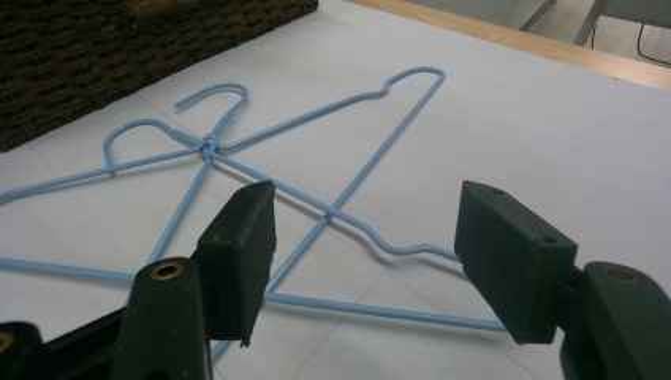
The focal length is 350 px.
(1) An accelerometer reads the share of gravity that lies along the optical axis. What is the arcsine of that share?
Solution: 48 deg
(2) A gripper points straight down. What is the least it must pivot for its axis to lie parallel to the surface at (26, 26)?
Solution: 7 deg
